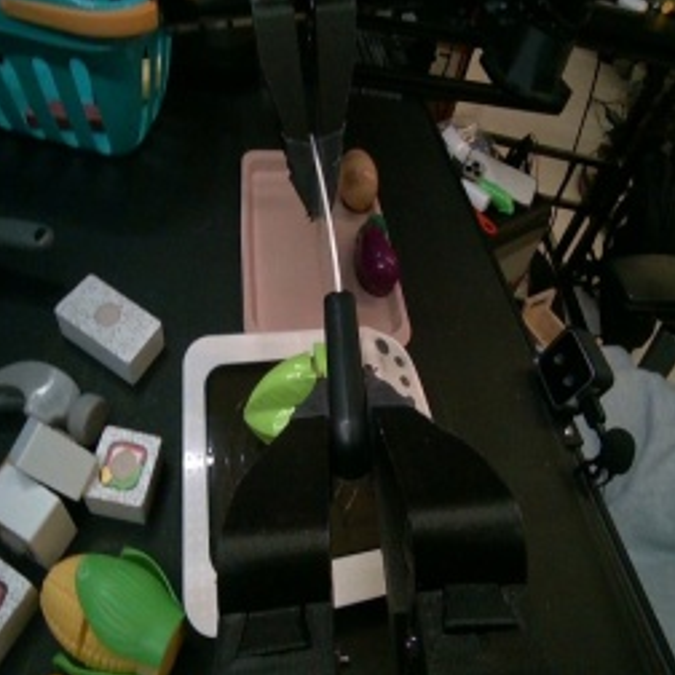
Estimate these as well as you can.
[request] Report the depth value at the surface at (x=502, y=542). Reply in plain English.
[reply] Seen from the camera, the surface at (x=502, y=542) lies at a depth of 0.073 meters.
[request] Find the depth of the surface at (x=306, y=606). Reply in plain English.
[reply] The surface at (x=306, y=606) is at a depth of 0.071 meters.
[request] How far back from the lens is the surface at (x=290, y=612)? Reply in plain English.
[reply] The surface at (x=290, y=612) lies at roughly 0.070 meters from the camera.
[request] how far away is the surface at (x=510, y=555) from the camera in this shot
Reply in plain English.
[reply] The surface at (x=510, y=555) sits 0.073 meters from the camera.
